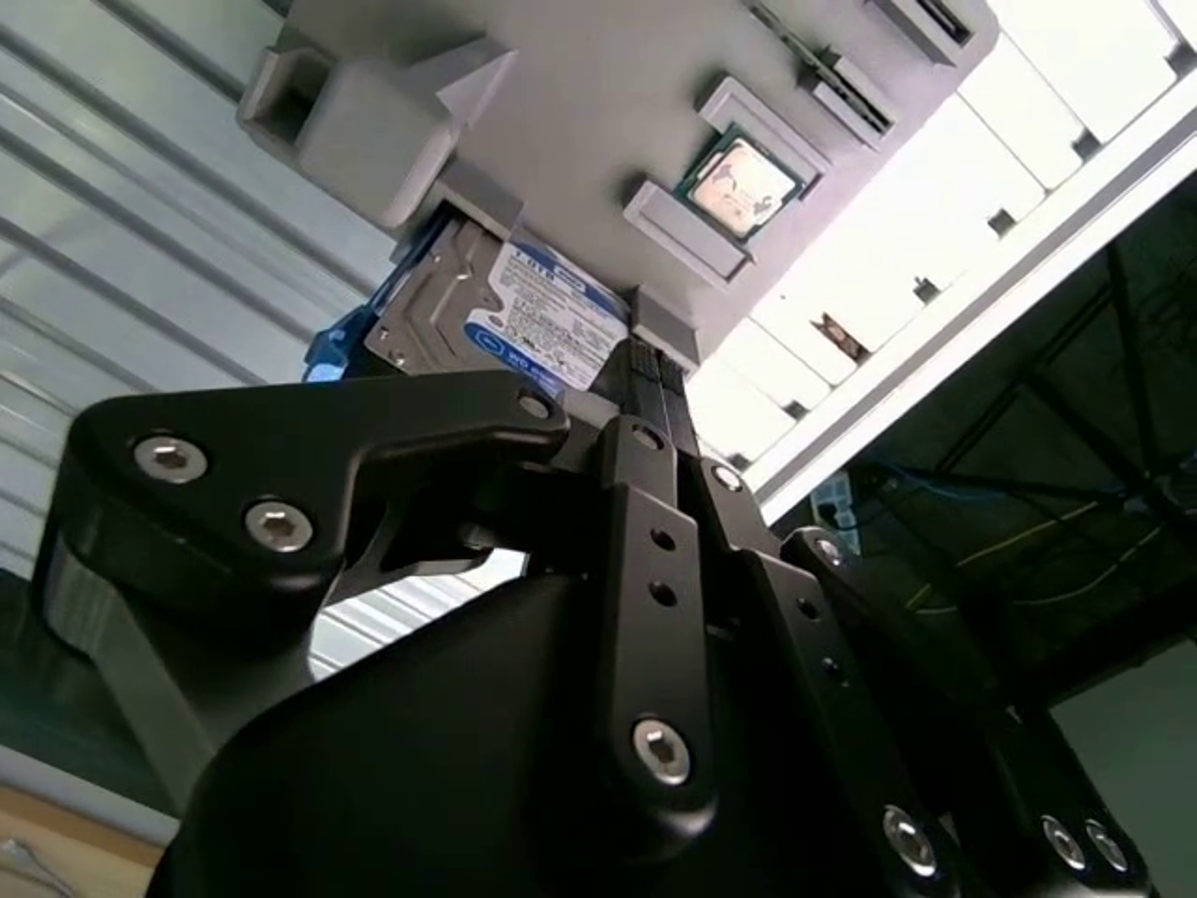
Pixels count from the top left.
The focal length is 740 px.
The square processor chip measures 1.4 inches across.
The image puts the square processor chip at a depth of 11.6 inches.
